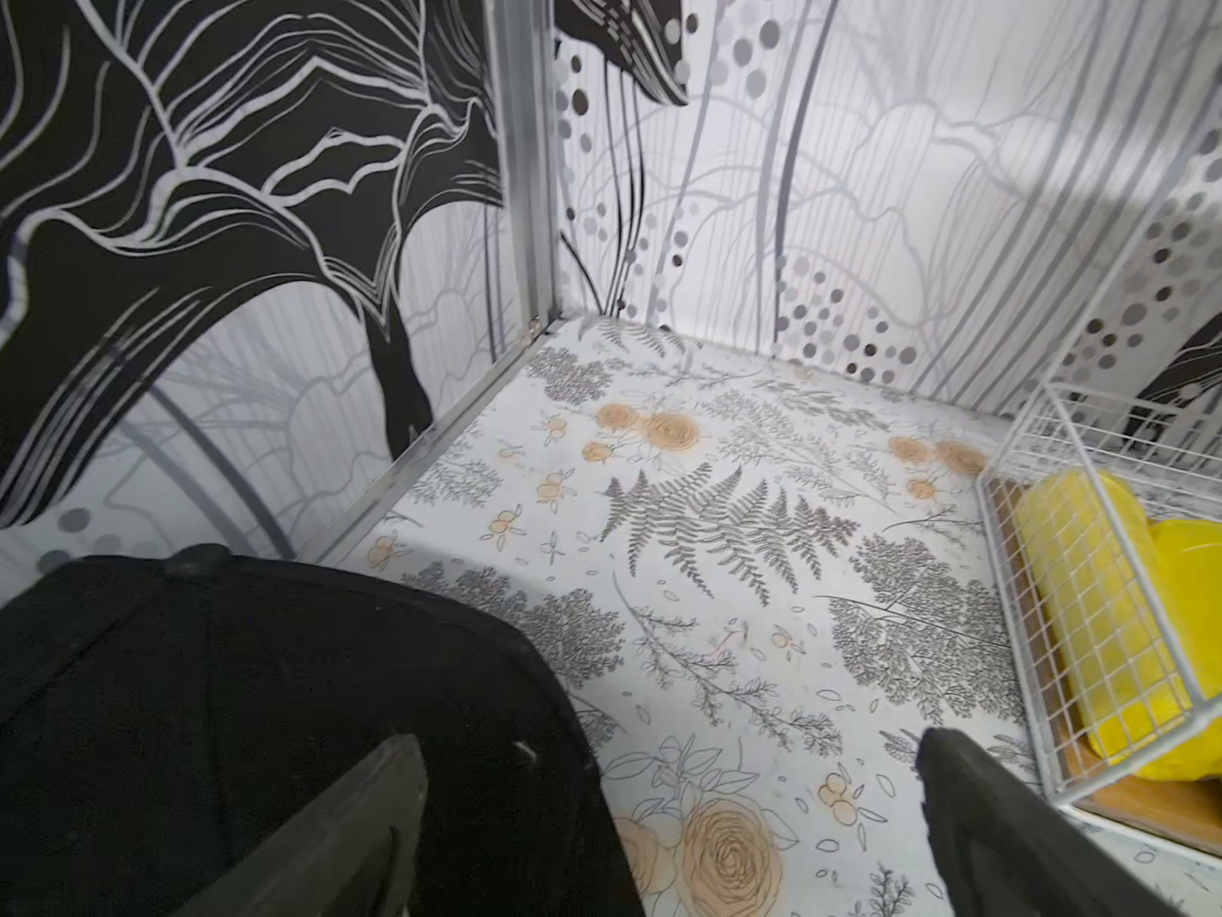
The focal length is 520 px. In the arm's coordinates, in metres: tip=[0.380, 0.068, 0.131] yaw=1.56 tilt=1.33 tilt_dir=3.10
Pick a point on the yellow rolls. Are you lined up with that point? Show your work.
Yellow rolls: at (1209, 620)
Spot straight below the gripper: (623, 914)
Gap right in the image ≈ 0.262 m
Gap up in the image ≈ 0.096 m
Image right, in the arm's axes = (cos(yaw), sin(yaw)) = (cos(1.56), sin(1.56)) = (0.011, 1.000)
Image up, in the arm's axes = (-sin(yaw), cos(yaw)) = (-1.000, 0.011)
Move = gap right · image right + gap up · image up = 0.262 · (0.011, 1.000) + 0.096 · (-1.000, 0.011) = (-0.093, 0.263) m
Goal = tip + move = (0.380, 0.068) + (-0.093, 0.263) = (0.287, 0.331) m
Distance to move = √((-0.093)² + 0.263²) = 0.279 m
Lined up (within 0.02 m)? 0.279 ≥ 0.02, so no
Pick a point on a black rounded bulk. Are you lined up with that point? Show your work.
Black rounded bulk: at (202, 714)
Spot straight below the gripper: (623, 914)
Gap right in the image ≈ -0.105 m
Gap up in the image ≈ 0.017 m
Image right, in the arm's axes = (cos(yaw), sin(yaw)) = (cos(1.56), sin(1.56)) = (0.011, 1.000)
Image up, in the arm's axes = (-sin(yaw), cos(yaw)) = (-1.000, 0.011)
Move = gap right · image right + gap up · image up = -0.105 · (0.011, 1.000) + 0.017 · (-1.000, 0.011) = (-0.018, -0.105) m
Goal = tip + move = (0.380, 0.068) + (-0.018, -0.105) = (0.362, -0.037) m
Distance to move = √((-0.018)² + (-0.105)²) = 0.107 m
Lined up (within 0.02 m)? 0.107 ≥ 0.02, so no
